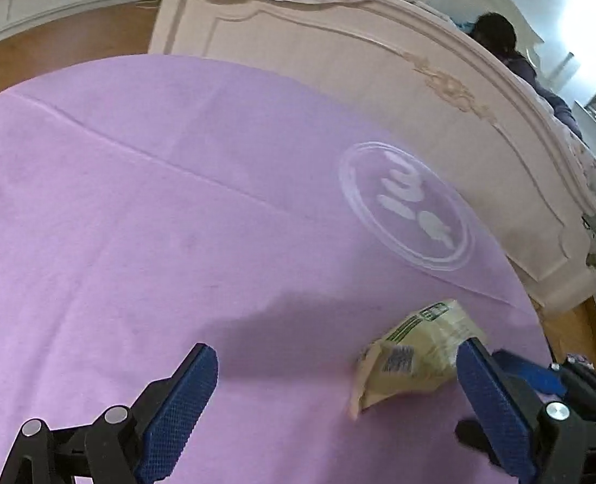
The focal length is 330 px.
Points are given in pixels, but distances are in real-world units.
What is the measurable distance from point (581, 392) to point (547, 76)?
312.6 cm

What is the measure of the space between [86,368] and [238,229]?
0.394 ft

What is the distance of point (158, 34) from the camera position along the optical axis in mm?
953

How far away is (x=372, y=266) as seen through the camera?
0.232m

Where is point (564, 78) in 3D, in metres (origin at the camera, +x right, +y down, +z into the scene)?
(2.262, -1.493, 1.956)

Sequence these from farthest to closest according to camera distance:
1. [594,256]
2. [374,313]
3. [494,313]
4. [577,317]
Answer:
[577,317], [594,256], [494,313], [374,313]

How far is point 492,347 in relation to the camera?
0.231m

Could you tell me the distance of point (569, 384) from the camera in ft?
0.491

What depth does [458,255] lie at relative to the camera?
0.284m

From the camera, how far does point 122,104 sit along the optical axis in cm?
22.1

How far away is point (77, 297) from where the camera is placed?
0.138 meters

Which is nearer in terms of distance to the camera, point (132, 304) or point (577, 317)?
point (132, 304)

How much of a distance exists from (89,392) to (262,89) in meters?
0.296

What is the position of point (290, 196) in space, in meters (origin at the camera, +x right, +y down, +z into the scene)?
(-0.006, -0.033, 0.240)

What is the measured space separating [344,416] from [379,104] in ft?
3.090

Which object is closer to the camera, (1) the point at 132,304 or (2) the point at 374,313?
(1) the point at 132,304

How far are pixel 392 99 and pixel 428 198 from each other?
0.706 meters

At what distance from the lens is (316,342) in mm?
179

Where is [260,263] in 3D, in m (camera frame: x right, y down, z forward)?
(-0.022, 0.013, 0.196)

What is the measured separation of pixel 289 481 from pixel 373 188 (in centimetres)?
23.9

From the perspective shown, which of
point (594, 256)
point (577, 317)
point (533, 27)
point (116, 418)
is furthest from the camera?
point (533, 27)

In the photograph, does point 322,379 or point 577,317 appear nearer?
point 322,379

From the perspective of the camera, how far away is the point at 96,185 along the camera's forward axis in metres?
0.177
